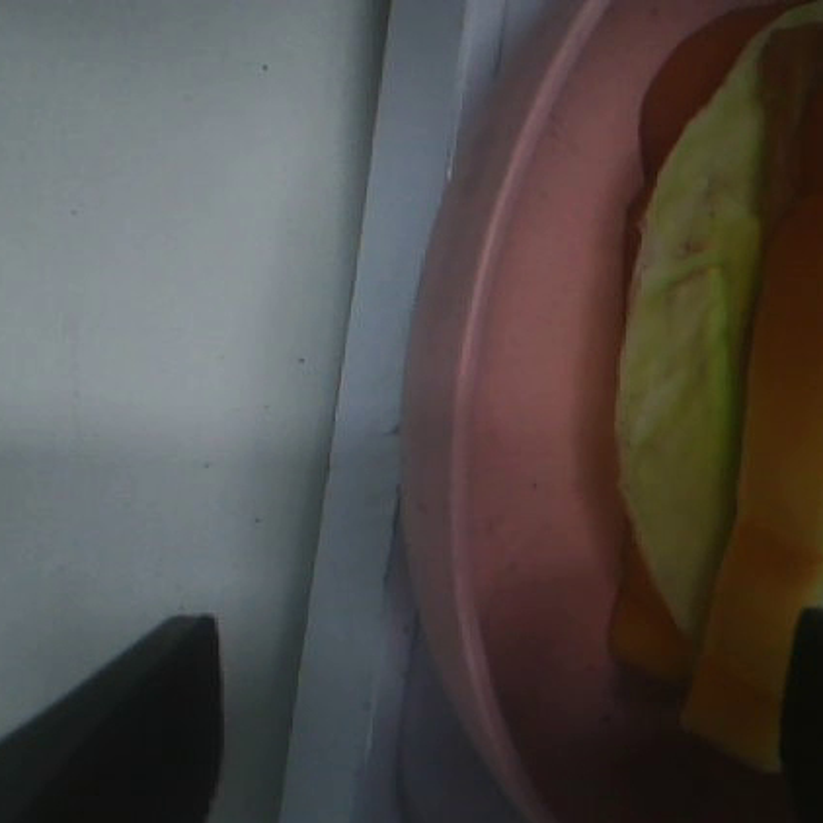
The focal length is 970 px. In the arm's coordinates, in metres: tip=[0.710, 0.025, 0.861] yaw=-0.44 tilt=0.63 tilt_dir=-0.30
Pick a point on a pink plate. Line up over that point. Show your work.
Pink plate: pixel (541, 615)
Where the gripper would land: (179, 453)
Gap right in the picture ≈ 0.047 m
Gap up in the picture ≈ -0.025 m
Picture right, in the arm's axes = (cos(yaw), sin(yaw)) = (cos(-0.44), sin(-0.44)) = (0.905, -0.426)
Picture up, in the arm's axes = (-sin(yaw), cos(yaw)) = (0.426, 0.905)
Move = gap right × picture right + gap up × picture up = 0.047 × (0.905, -0.426) + (-0.025) × (0.426, 0.905) = (0.032, -0.043) m
New position = tip + move = (0.710, 0.025) + (0.032, -0.043) = (0.742, -0.018) m
Length of the move = √(0.032² + (-0.043)²) = 0.054 m
Lined up before the move (within 0.02 m)? 0.054 ≥ 0.02, so no
